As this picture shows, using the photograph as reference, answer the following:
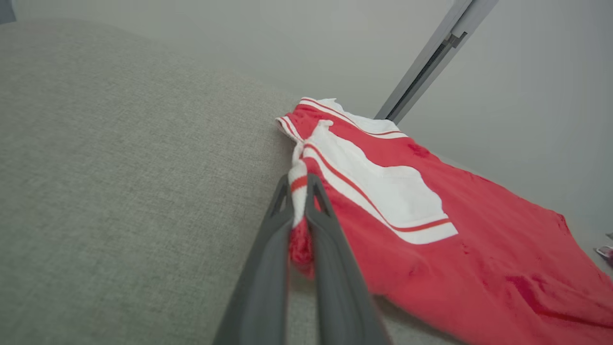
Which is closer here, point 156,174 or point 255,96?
point 156,174

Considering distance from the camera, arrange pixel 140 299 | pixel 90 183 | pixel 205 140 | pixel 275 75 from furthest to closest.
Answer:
pixel 275 75
pixel 205 140
pixel 90 183
pixel 140 299

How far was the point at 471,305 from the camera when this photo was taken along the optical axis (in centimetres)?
15.3

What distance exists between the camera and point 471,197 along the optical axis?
0.881 ft

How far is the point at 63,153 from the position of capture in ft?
0.459

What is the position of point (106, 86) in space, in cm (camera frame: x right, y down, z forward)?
(-17.3, -6.8, 19.6)

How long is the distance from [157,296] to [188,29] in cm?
59.8

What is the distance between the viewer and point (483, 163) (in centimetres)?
69.4

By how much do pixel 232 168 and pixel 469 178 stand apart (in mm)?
308

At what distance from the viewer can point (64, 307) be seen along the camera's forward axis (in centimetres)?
9.3

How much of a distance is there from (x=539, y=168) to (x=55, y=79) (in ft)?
3.427

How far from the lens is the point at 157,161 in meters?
0.160

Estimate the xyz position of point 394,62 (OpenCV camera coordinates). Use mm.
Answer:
(207, -238, 536)

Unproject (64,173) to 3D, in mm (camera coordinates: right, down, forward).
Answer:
(-142, 5, 132)

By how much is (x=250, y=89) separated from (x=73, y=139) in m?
0.175

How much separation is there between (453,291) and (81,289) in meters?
0.211

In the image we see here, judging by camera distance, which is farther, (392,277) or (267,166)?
(267,166)

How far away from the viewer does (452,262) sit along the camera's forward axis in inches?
6.78

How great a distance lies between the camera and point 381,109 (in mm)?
615

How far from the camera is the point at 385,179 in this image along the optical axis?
21.9cm

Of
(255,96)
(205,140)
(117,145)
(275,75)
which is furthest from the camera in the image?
(275,75)

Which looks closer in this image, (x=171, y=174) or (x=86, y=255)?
(x=86, y=255)

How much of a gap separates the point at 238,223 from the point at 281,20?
0.496 m
